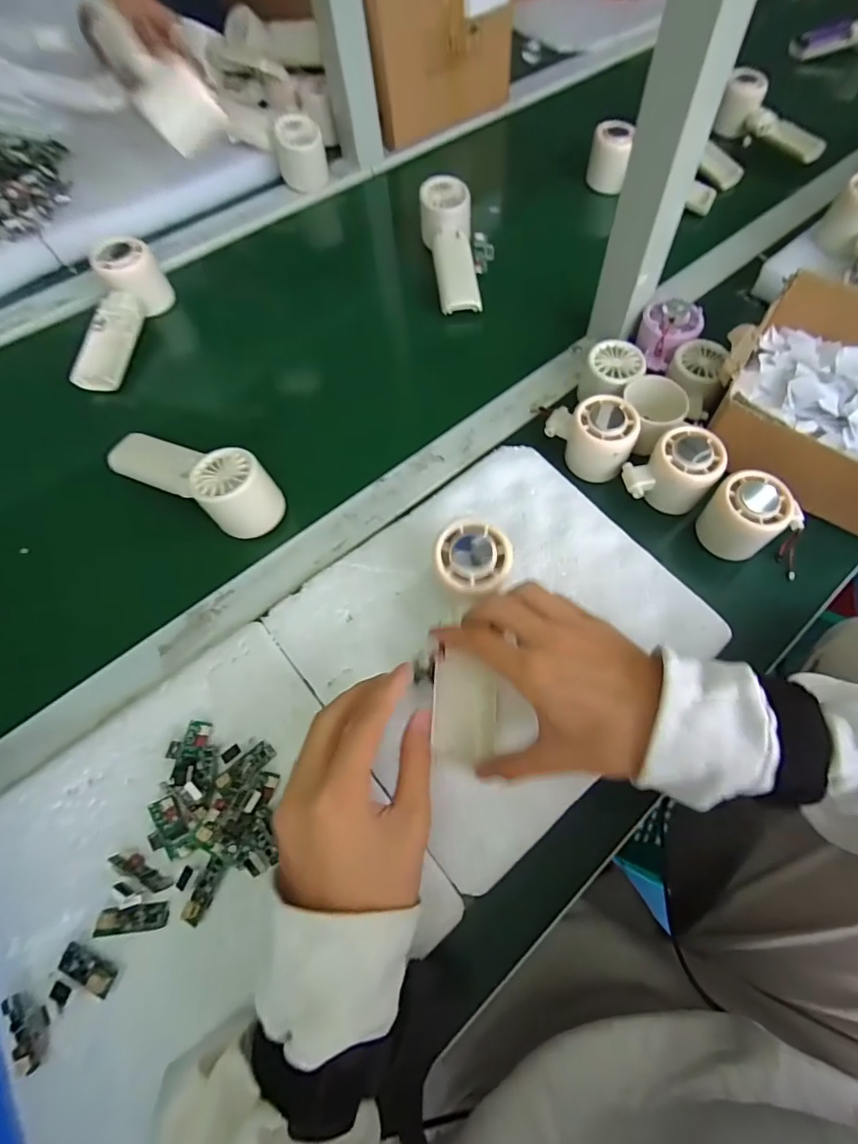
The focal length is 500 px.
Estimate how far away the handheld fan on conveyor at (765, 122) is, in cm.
67.0
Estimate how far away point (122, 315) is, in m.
0.482
